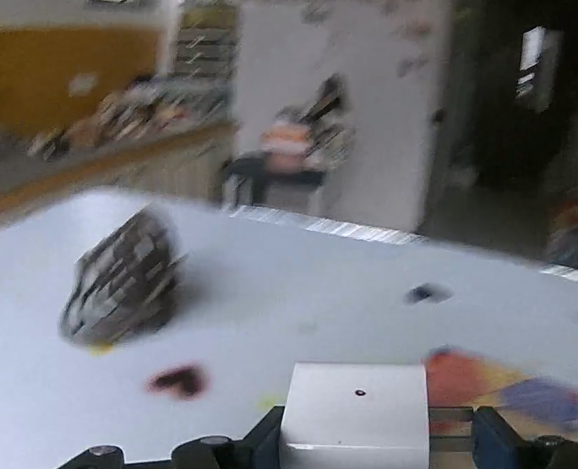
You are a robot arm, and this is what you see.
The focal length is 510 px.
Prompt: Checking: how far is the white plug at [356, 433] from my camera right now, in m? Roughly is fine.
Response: 0.12 meters

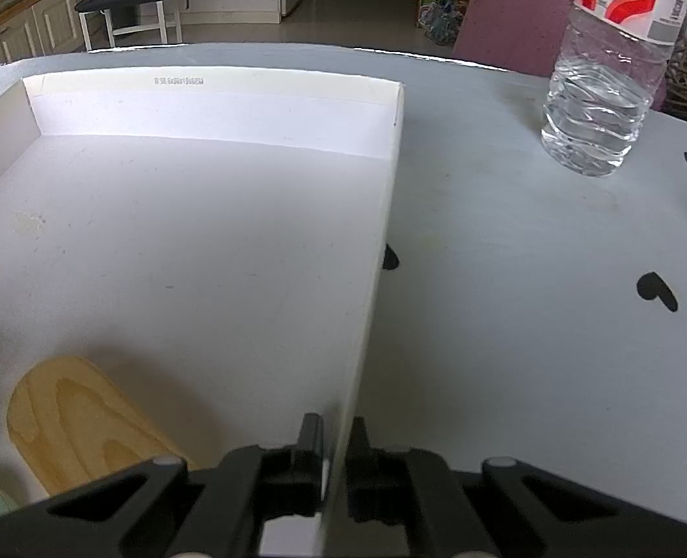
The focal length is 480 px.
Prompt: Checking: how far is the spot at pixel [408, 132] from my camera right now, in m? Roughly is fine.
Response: 0.30 meters

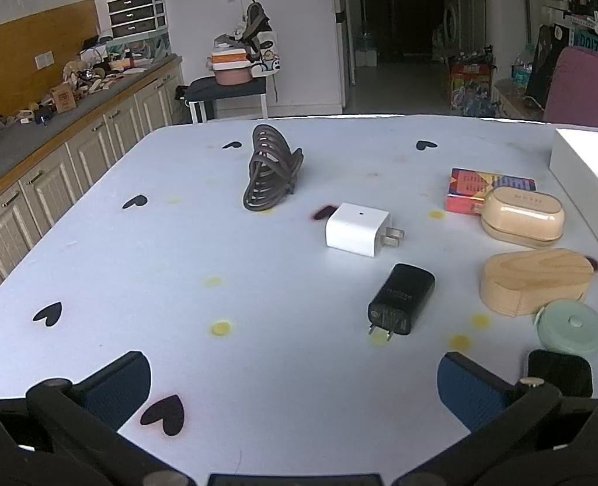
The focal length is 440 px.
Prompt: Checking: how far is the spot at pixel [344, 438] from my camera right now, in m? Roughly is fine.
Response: 0.21 meters

